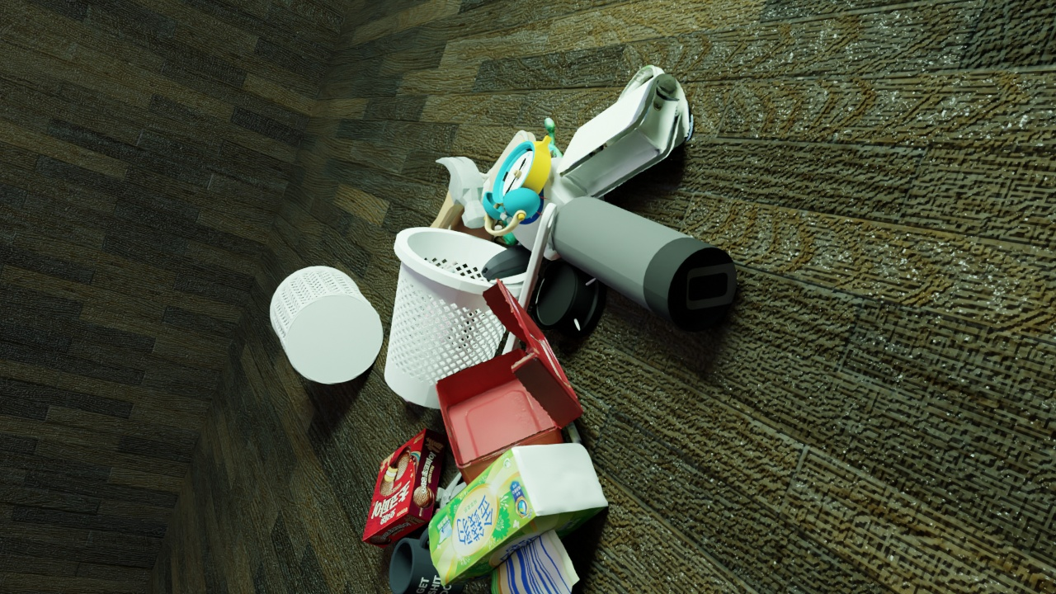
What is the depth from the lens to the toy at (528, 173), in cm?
106.6
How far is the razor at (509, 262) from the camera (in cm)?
98.7
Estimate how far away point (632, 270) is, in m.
0.753
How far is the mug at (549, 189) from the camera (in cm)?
95.0
